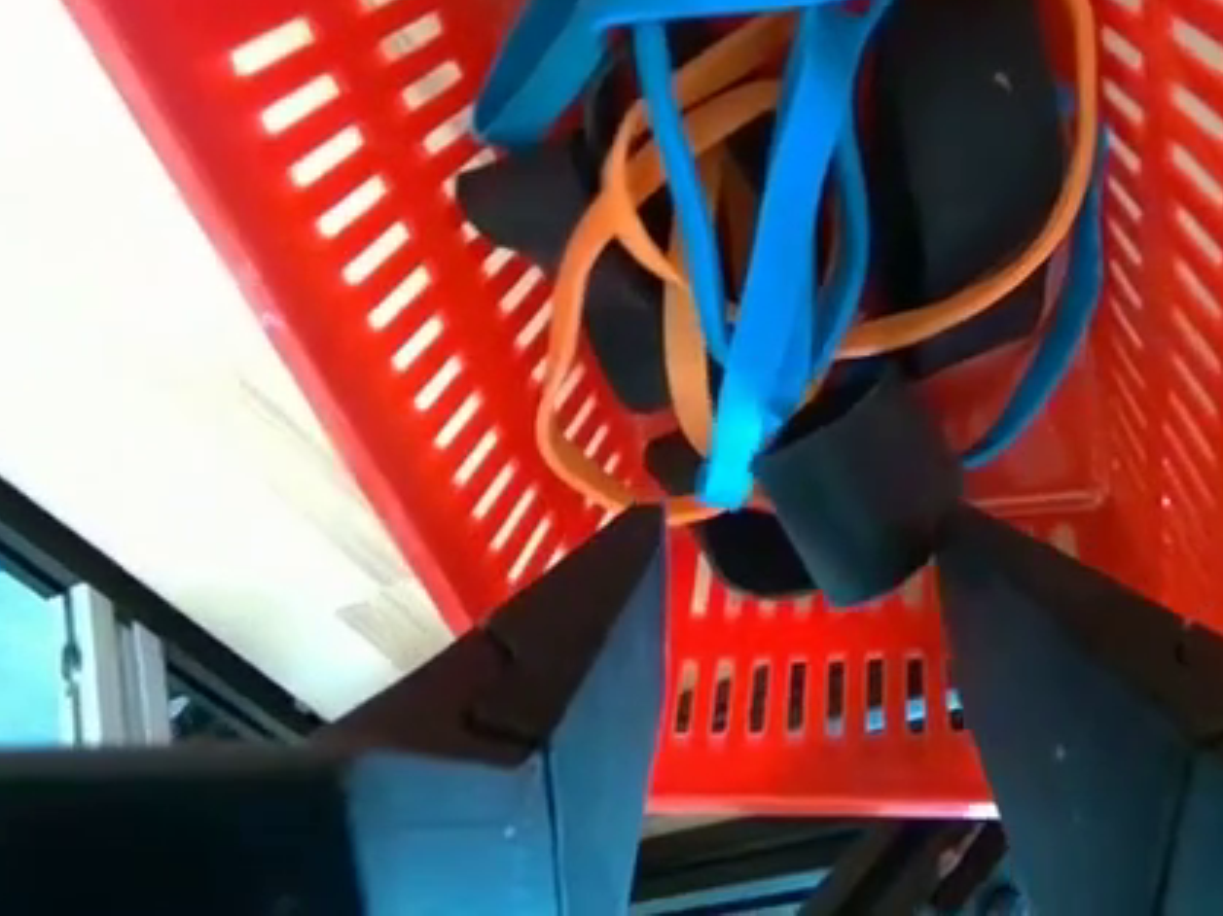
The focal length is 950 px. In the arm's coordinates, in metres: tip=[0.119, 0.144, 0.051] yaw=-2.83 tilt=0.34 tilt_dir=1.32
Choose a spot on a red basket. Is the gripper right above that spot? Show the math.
Red basket: at (354, 304)
Spot straight below the gripper: (822, 515)
Error right in the picture ≈ -0.063 m
Error up in the picture ≈ 0.014 m
Picture right, in the arm's axes = (cos(yaw), sin(yaw)) = (cos(-2.83), sin(-2.83)) = (-0.952, -0.307)
Picture up, in the arm's axes = (-sin(yaw), cos(yaw)) = (0.307, -0.952)
Move = error right × picture right + error up × picture up = -0.063 × (-0.952, -0.307) + 0.014 × (0.307, -0.952) = (0.064, 0.006) m
New position = tip + move = (0.119, 0.144) + (0.064, 0.006) = (0.183, 0.150) m
Distance to move = √(0.064² + 0.006²) = 0.064 m
Lined up (within 0.02 m)? 0.064 ≥ 0.02, so no
